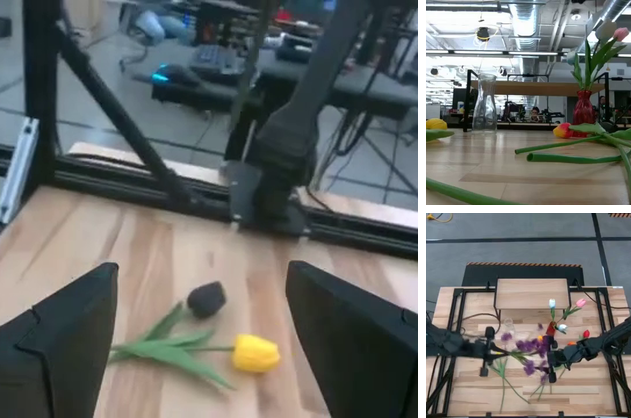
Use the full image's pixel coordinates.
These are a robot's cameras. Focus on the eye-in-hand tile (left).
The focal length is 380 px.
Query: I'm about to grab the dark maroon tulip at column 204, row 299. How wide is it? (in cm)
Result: 4.4 cm.
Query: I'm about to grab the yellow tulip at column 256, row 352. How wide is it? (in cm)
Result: 4.5 cm.
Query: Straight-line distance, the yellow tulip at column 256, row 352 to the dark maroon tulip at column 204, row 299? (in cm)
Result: 7.8 cm.
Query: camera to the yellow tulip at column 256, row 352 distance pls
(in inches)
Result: 14.0 in.
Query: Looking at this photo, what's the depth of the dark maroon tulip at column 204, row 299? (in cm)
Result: 40.7 cm.
